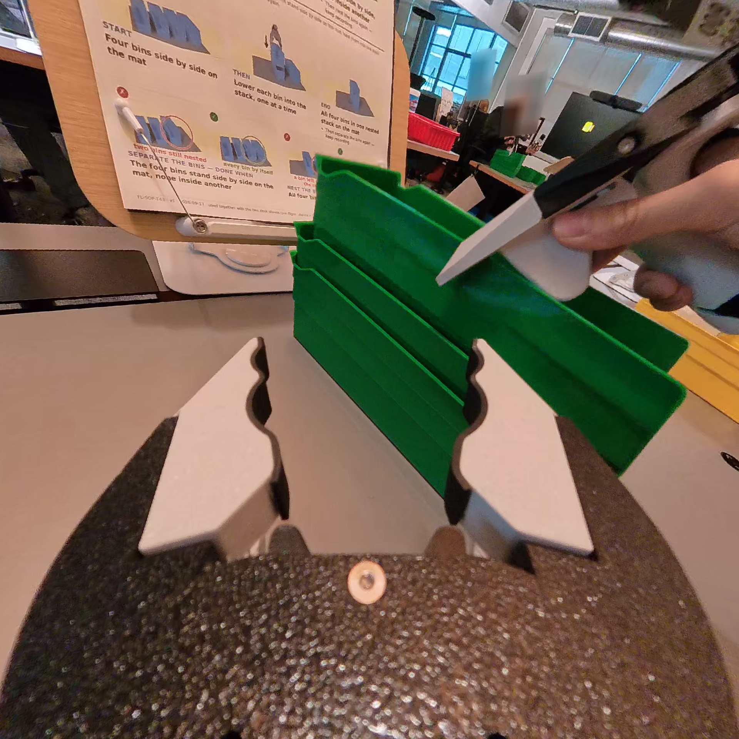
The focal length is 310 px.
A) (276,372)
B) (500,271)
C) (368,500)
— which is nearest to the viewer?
(500,271)

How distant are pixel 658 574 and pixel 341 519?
0.21 metres

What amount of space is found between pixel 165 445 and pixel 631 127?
0.674 feet

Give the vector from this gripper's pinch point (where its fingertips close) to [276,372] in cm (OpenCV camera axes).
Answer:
(-9.8, 1.7, 17.1)

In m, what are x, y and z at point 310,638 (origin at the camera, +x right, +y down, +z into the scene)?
(-0.008, 0.038, 0.044)

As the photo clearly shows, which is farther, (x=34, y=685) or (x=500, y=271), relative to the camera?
(x=500, y=271)

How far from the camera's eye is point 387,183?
294 millimetres

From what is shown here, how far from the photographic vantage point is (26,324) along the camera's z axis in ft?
0.90

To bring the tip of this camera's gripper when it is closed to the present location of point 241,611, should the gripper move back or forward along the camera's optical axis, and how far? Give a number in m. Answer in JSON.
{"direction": "back", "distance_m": 0.106}

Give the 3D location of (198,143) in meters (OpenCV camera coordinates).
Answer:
(-0.149, -0.197, 0.270)

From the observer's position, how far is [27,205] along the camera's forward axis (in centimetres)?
154.6

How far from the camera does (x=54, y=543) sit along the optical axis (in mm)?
180

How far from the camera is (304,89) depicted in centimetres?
31.0

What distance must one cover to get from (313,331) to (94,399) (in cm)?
19.0

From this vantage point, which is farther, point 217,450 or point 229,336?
point 229,336

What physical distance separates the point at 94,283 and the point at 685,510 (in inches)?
27.90

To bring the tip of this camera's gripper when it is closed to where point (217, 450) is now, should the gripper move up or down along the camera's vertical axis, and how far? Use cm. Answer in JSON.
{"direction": "down", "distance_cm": 3.5}

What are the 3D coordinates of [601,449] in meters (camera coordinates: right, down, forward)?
(0.122, 0.042, 0.163)

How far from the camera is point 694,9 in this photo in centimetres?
14.3

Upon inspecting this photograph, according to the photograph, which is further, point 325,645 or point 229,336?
point 229,336

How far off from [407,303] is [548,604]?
198 mm

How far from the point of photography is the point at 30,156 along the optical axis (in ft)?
4.25

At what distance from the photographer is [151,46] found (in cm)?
23.7

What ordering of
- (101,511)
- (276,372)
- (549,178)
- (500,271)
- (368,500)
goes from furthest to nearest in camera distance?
(276,372), (368,500), (500,271), (549,178), (101,511)

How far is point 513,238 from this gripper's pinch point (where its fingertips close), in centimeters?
9.2

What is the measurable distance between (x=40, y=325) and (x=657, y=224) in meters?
0.45

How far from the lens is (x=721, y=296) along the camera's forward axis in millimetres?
157
